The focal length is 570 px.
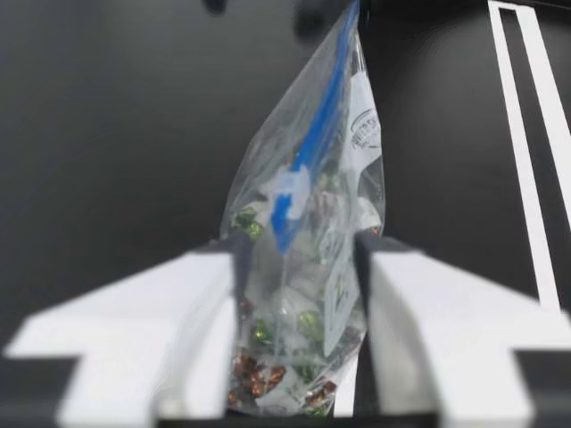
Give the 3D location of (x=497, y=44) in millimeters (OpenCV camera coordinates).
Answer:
(180, -155, 528)

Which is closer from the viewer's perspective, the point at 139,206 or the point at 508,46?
the point at 139,206

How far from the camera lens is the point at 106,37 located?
1.549 ft

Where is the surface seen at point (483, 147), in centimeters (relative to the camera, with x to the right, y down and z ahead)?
(13.9, -4.9, 44.0)

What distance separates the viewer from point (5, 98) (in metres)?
0.417

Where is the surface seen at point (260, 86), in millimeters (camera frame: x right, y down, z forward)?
(-34, -100, 455)

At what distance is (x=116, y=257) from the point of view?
34.5cm

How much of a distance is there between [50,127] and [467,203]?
0.989ft

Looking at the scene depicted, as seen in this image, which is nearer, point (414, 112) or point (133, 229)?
point (133, 229)

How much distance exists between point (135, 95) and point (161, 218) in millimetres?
120

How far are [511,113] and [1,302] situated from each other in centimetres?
39.4

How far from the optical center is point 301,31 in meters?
0.507

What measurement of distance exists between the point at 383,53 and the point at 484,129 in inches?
4.59

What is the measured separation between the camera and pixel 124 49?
0.465 m

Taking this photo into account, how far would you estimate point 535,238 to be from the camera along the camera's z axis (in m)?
0.387

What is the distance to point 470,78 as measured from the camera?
1.625ft

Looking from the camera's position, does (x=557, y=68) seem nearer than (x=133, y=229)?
No

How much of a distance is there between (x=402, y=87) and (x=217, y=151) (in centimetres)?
17.2

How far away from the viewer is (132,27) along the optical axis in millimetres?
485

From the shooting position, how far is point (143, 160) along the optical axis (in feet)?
1.295

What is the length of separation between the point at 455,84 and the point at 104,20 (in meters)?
0.305
